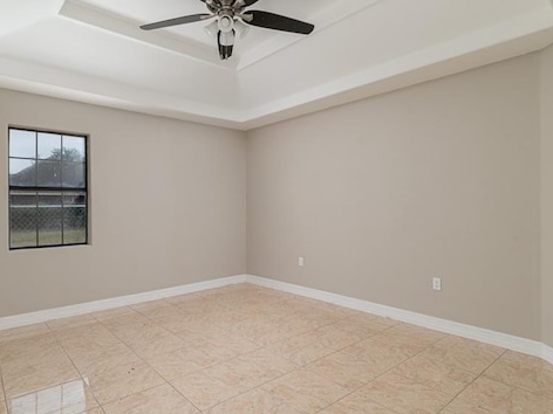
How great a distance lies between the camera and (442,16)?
9.61 feet

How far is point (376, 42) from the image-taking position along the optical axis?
3.34 metres

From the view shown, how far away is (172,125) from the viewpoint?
15.8 ft

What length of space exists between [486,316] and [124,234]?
3956 millimetres

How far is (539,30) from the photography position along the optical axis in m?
2.74

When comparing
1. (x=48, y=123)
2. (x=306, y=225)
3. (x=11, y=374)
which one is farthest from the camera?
(x=306, y=225)

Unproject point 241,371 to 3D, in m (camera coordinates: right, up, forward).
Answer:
(-0.27, -1.25, 2.72)

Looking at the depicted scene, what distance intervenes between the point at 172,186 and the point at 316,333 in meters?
2.71

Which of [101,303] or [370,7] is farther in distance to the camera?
[101,303]

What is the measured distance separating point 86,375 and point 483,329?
336cm

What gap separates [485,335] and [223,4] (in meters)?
3.51

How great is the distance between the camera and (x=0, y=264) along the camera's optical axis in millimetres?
3422

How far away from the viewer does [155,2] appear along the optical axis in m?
2.88

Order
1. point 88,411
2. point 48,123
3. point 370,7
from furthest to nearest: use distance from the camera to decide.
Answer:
point 48,123
point 370,7
point 88,411

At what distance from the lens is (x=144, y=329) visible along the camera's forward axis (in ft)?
11.7

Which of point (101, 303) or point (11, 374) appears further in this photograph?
point (101, 303)

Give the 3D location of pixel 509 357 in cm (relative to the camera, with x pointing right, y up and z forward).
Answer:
(186, -121, 307)

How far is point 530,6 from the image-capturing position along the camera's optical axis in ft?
8.91

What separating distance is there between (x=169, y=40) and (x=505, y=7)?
287 cm

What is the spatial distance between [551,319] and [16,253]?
4.90 m

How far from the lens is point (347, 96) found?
4140mm

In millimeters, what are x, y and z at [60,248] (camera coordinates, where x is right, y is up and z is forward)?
(-2429, -466, 3837)

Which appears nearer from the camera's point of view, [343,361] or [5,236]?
[343,361]
